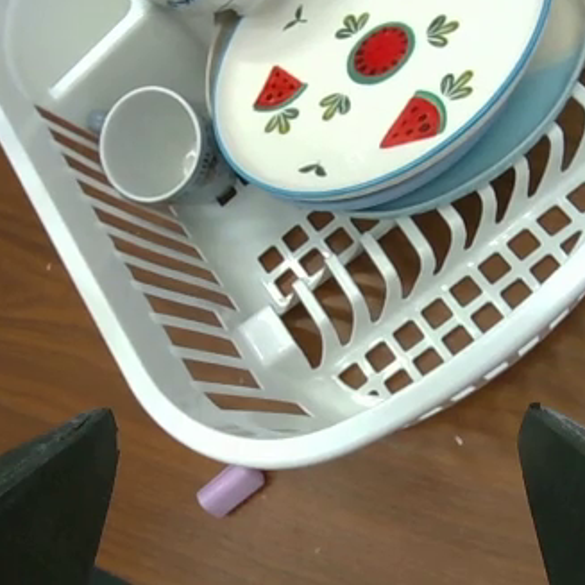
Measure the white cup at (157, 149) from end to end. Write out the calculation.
True span ≈ 7.4 cm
Endpoints: (128, 93), (184, 201)
Span in pixels = √((184 - 128)² + (201 - 93)²) = 122 px
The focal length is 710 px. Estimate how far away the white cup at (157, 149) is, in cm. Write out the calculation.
Depth = focal length × true span / span in pixels = 710 × 7.4 / 122 = 43.1 cm
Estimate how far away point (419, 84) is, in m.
0.37
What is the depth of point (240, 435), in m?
0.29
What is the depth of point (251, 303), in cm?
46.9
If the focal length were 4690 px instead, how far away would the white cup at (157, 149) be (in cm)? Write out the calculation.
Depth = focal length × true span / span in pixels = 4690 × 7.4 / 122 = 284.5 cm
